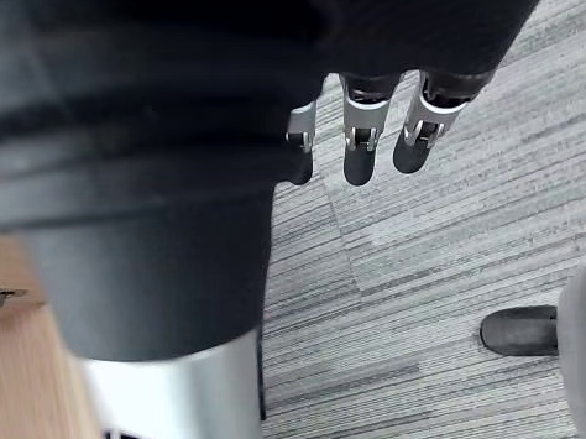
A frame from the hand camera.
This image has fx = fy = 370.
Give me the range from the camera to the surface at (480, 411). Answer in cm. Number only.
49.2
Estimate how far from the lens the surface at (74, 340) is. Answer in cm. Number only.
5.4
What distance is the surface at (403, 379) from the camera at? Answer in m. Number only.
0.540
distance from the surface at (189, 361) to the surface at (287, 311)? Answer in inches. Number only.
23.8
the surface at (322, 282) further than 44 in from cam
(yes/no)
No
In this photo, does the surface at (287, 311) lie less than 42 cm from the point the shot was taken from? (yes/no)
No
